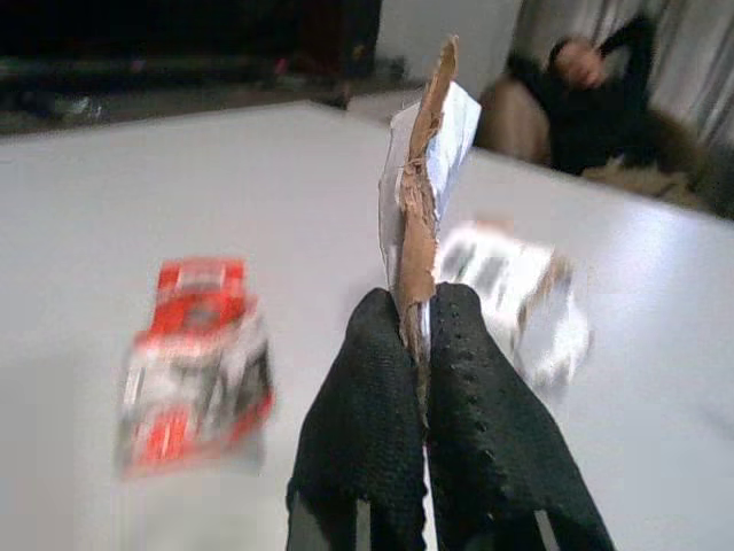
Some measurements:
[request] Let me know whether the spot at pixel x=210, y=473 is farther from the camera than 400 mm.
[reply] nope
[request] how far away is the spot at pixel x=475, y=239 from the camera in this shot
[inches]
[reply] 10.7 in
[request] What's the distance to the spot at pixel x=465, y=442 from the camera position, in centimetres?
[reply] 6.1 cm
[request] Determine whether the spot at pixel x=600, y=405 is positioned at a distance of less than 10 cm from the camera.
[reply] nope
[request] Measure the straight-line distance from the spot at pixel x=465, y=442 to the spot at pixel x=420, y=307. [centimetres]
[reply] 2.6 cm
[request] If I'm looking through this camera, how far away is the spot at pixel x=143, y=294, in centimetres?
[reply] 27.9 cm
